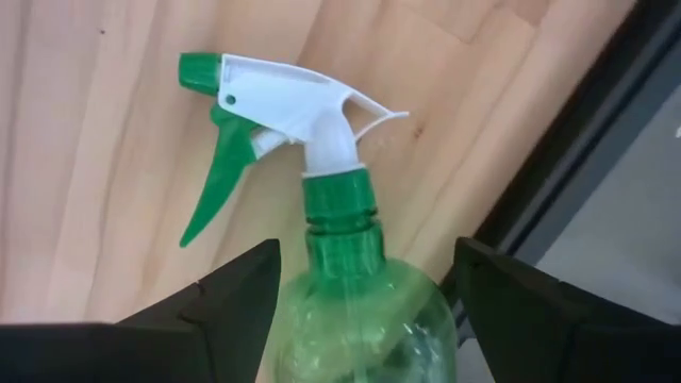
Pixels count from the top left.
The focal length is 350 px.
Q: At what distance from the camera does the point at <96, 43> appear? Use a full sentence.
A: From where the picture was taken, the point at <96, 43> is about 13.0 cm away.
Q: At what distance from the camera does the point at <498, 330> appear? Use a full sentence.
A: From where the picture was taken, the point at <498, 330> is about 8.3 cm away.
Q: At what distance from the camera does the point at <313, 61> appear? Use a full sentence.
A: From where the picture was taken, the point at <313, 61> is about 14.8 cm away.
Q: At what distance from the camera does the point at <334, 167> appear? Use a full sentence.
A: From where the picture was taken, the point at <334, 167> is about 13.9 cm away.
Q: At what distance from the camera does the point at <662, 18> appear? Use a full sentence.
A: From where the picture was taken, the point at <662, 18> is about 15.4 cm away.
